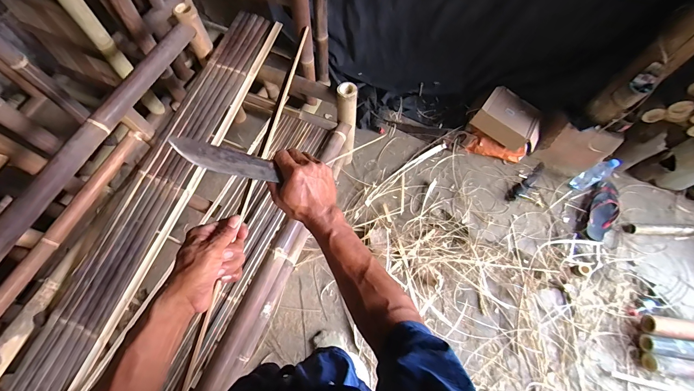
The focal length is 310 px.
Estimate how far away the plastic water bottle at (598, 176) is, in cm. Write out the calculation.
Edges: (570, 187), (620, 160)
Real size ≈ 26.6 cm
Size in the image = √((620 − 570)² + (187 − 160)²) = 57 px
Distance = focal length × real size ÷ size in the image = 310 × 26.6 ÷ 57 = 144.7 cm
